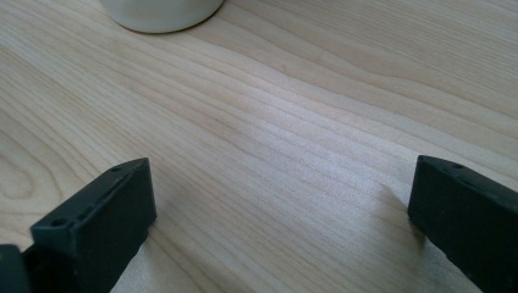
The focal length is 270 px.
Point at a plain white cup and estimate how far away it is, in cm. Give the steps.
Position in the image: (153, 16)
Edges: (110, 16), (208, 16)
Span in the image = 208 − 110 = 98 px
Physical span ≈ 4.9 cm
Depth = focal length × physical span ÷ span in the image = 270 × 4.9 ÷ 98 = 13.5 cm
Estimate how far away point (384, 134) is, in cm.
11.1
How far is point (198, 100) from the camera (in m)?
0.119
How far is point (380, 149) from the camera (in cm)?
10.8
